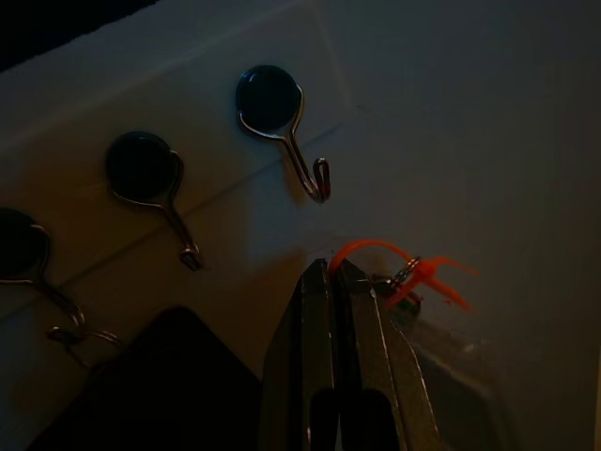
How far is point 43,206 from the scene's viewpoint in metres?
0.099

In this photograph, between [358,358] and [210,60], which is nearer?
[358,358]

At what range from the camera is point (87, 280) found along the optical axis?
0.106 m

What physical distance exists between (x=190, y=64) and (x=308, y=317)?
0.076 metres

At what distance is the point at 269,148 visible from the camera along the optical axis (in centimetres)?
11.8

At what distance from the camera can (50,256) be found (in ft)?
0.330

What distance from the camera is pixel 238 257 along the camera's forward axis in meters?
0.122

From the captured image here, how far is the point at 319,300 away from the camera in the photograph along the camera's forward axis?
0.083 meters

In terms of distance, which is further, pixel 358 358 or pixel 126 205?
pixel 126 205

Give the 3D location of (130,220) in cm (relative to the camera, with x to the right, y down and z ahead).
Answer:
(-4.9, -0.1, 10.7)

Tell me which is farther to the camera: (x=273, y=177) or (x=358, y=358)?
(x=273, y=177)

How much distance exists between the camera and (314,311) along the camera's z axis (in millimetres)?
80

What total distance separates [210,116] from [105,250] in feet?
0.160

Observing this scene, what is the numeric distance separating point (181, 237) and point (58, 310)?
1.56 inches

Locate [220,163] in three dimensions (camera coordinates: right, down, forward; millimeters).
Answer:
(-25, -19, 113)

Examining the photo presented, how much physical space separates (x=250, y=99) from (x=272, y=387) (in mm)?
78

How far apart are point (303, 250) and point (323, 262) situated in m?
0.028

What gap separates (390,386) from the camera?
65 millimetres

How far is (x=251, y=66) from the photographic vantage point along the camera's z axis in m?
0.109

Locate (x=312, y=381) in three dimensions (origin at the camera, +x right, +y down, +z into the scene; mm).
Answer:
(2, 27, 66)

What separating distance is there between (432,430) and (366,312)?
0.025 m
